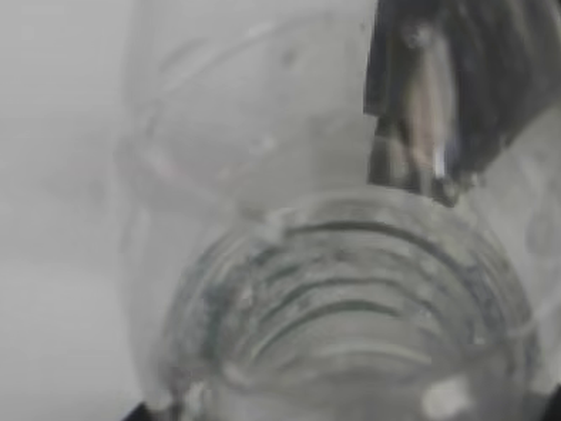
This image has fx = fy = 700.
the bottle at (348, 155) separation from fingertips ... 16 cm
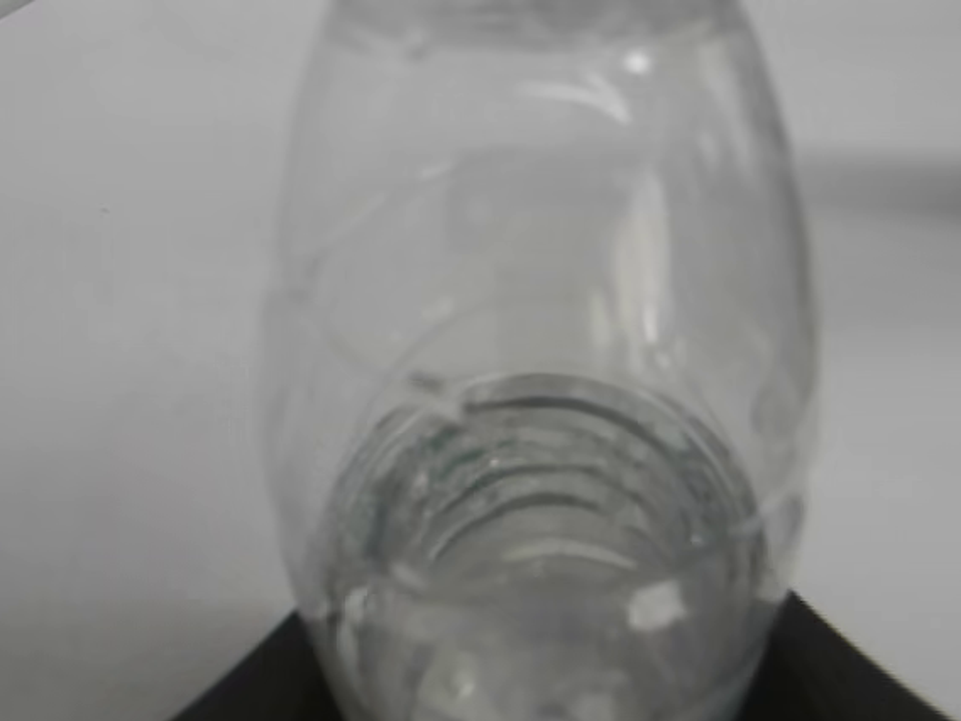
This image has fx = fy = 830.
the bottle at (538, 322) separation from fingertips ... 16 cm
